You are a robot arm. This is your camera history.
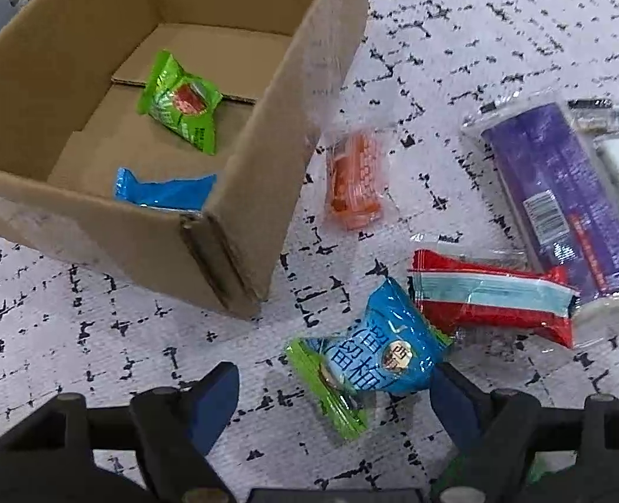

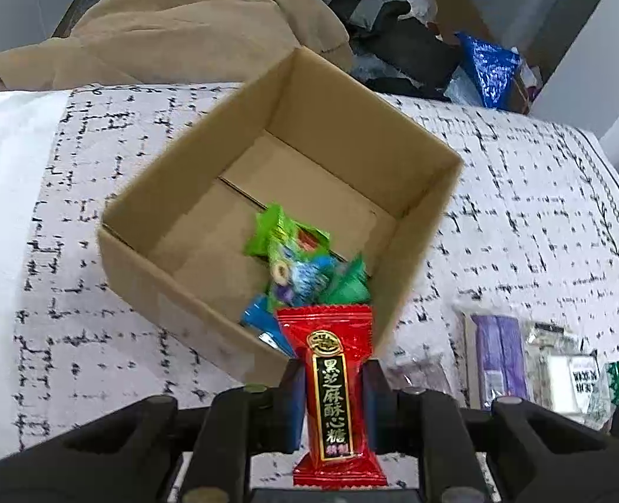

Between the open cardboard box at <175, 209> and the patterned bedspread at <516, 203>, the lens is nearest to the open cardboard box.
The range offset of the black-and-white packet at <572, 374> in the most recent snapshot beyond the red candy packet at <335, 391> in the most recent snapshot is seventeen centimetres.
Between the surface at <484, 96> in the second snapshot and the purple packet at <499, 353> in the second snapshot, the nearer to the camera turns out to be the purple packet at <499, 353> in the second snapshot.
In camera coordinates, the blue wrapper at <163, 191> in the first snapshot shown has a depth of nineteen centimetres.
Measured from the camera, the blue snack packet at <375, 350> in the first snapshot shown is sixteen centimetres away.
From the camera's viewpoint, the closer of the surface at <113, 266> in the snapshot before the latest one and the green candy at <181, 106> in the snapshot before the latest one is the surface at <113, 266> in the snapshot before the latest one.
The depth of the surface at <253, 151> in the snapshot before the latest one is twelve centimetres.
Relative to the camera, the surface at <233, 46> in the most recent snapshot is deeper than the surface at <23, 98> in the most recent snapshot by sixteen centimetres.
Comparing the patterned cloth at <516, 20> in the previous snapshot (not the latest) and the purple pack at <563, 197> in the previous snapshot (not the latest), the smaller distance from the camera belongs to the purple pack.
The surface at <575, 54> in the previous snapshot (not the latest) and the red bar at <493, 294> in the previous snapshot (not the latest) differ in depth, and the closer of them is the red bar at <493, 294> in the previous snapshot (not the latest).
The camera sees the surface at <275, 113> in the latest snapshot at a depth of thirty-five centimetres.
